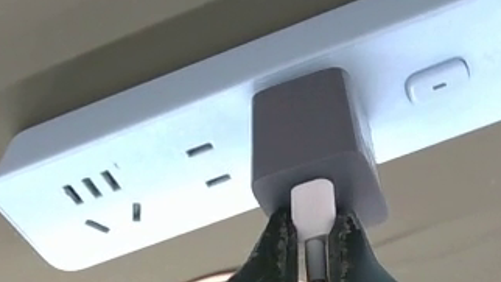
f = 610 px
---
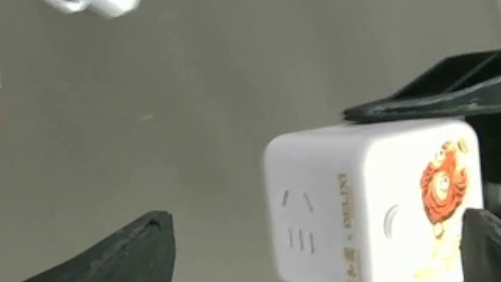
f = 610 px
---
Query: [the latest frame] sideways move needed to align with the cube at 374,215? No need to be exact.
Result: right 2 centimeters
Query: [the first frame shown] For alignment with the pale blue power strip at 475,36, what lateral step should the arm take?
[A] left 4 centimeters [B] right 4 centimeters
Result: [B] right 4 centimeters
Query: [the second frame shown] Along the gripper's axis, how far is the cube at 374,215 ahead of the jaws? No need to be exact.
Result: 2 centimeters
